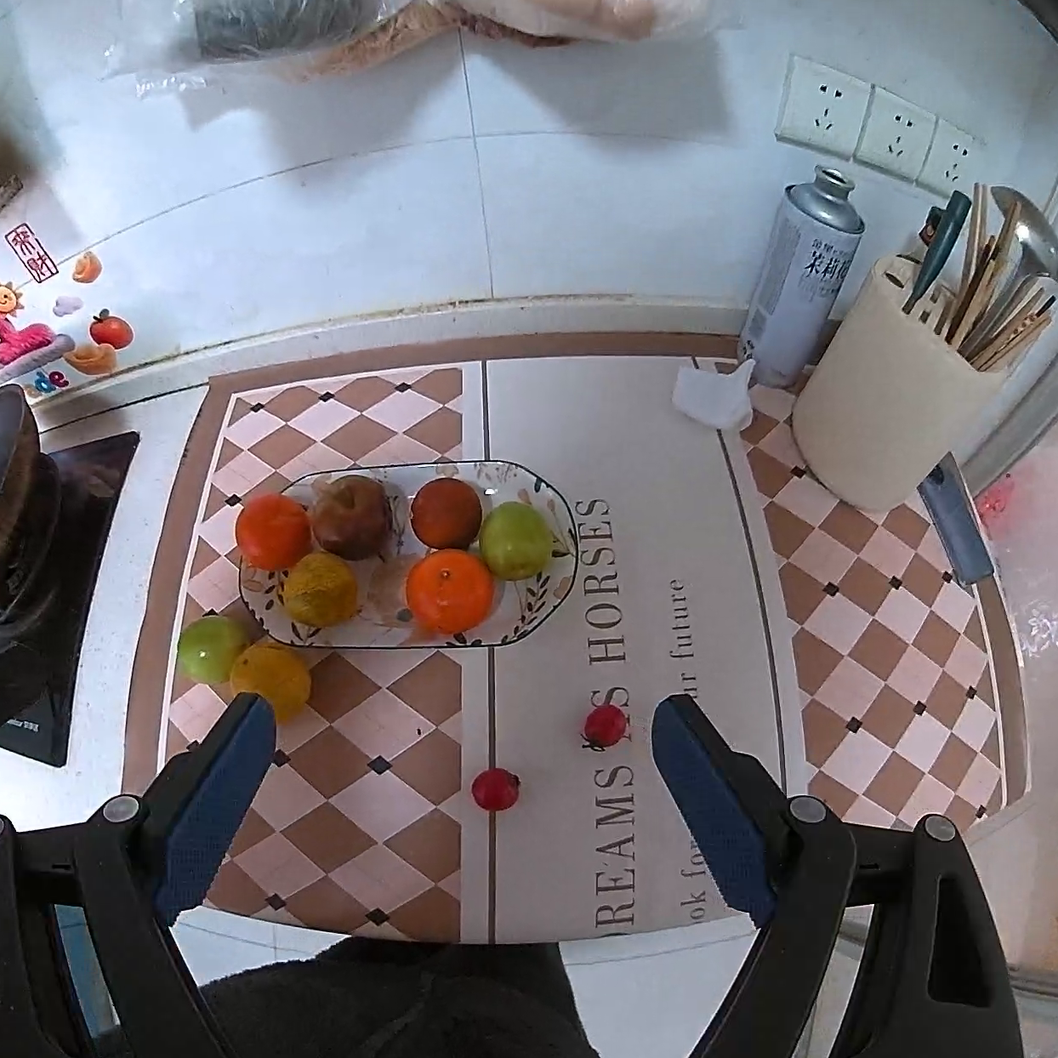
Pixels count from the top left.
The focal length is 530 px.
Where in the image can you see the counter?
=> (635, 438)
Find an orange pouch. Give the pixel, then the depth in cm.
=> I can't spot any orange pouch.
